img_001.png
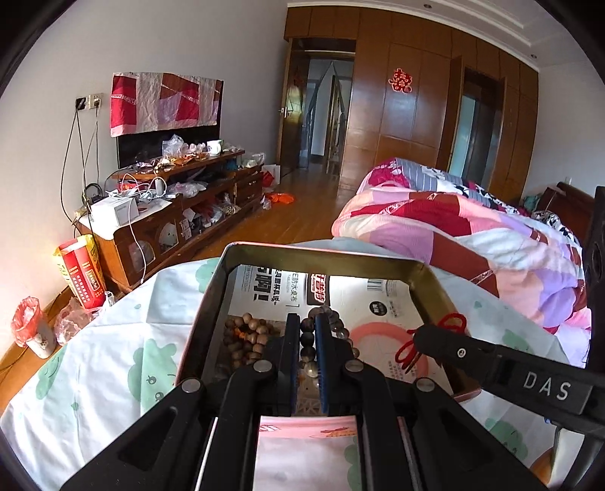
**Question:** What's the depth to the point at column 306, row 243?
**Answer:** 12.1 inches

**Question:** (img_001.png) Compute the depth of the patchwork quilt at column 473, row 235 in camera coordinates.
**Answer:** 21.5 inches

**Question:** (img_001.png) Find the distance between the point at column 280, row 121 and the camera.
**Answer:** 104.9 inches

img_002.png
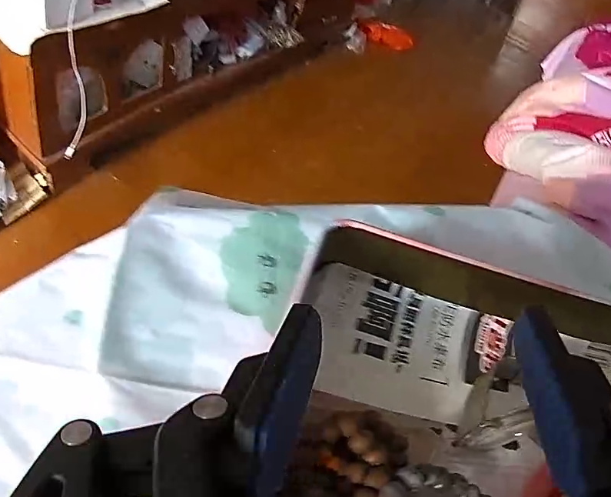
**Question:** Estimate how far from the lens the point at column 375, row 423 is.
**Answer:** 6.5 inches

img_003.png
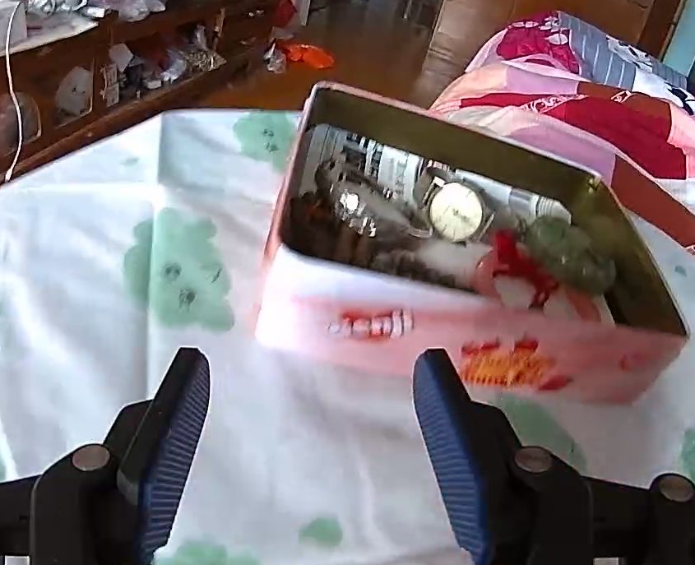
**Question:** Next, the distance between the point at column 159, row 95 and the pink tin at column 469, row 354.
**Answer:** 57.2 inches

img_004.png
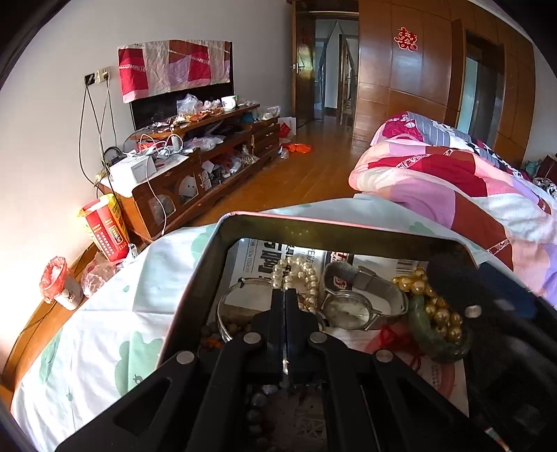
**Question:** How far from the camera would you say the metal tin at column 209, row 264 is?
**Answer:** 5.0 inches

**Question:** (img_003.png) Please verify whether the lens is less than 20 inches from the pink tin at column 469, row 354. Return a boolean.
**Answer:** true

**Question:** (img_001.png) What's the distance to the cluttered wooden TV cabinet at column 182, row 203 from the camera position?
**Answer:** 42.4 inches

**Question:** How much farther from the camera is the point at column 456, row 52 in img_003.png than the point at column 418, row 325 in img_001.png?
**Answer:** 104.6 inches

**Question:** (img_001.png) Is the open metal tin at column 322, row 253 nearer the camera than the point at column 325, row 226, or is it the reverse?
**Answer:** the open metal tin at column 322, row 253

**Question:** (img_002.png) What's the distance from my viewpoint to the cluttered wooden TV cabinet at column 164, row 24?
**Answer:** 40.3 inches

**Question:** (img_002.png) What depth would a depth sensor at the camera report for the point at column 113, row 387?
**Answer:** 6.4 inches

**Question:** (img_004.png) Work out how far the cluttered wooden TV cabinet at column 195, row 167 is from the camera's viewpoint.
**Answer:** 41.6 inches

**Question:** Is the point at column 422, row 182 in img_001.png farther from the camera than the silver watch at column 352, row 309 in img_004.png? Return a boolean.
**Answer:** true

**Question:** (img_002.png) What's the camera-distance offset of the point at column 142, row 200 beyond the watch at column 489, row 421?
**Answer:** 35.4 inches

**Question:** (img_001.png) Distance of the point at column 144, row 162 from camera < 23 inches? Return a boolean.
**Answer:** false

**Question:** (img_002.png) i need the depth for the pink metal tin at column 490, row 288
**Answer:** 7.3 inches

